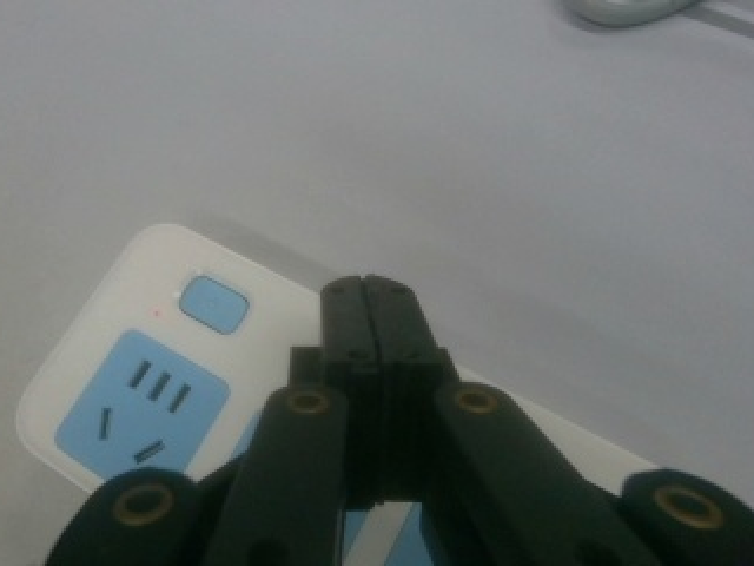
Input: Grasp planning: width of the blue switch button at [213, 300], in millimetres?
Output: 11 millimetres
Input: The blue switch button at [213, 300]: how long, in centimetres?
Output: 1.8 centimetres
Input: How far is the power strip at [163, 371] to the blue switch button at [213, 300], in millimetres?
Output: 22 millimetres
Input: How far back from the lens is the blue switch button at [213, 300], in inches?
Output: 5.4 inches
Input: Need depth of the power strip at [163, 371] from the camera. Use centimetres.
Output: 13.0 centimetres
